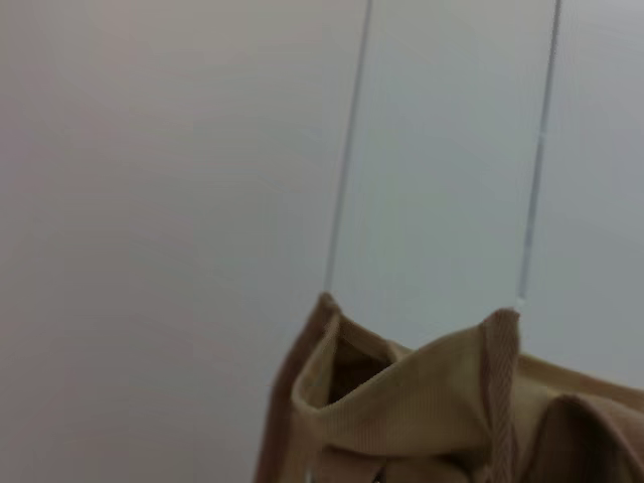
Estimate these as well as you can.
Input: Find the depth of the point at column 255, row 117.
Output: 44.2 cm
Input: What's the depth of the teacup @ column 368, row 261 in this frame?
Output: I'd need a view that shows the teacup, and this one doesn't.
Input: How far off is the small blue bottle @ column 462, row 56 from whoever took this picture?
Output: I don't see any small blue bottle in this image.
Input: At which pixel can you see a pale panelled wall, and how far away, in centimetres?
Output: column 182, row 201, 40.1 cm
